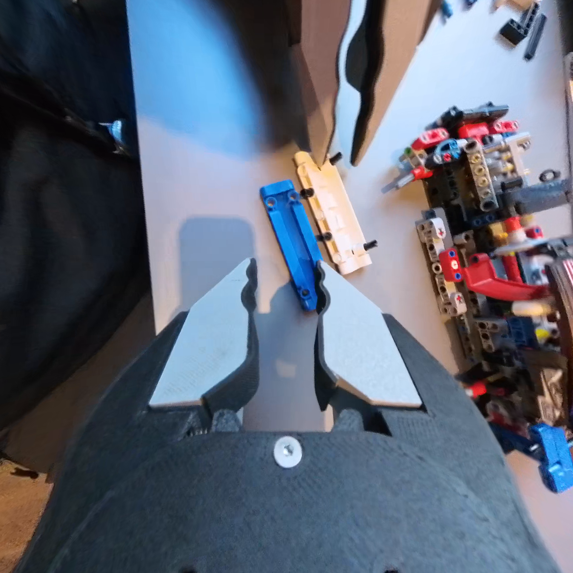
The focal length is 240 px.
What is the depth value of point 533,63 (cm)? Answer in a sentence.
Point 533,63 is at a depth of 22.2 centimeters.

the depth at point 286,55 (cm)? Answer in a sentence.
Point 286,55 appears at a camera distance of 17.8 centimeters.

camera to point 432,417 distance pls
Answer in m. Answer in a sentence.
Measured from the camera, point 432,417 is 0.061 meters away.

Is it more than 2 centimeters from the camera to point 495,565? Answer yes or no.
yes

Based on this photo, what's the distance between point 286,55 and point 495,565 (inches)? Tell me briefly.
Straight-line distance, point 286,55 to point 495,565: 10.2 inches.

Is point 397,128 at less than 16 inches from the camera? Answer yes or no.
yes

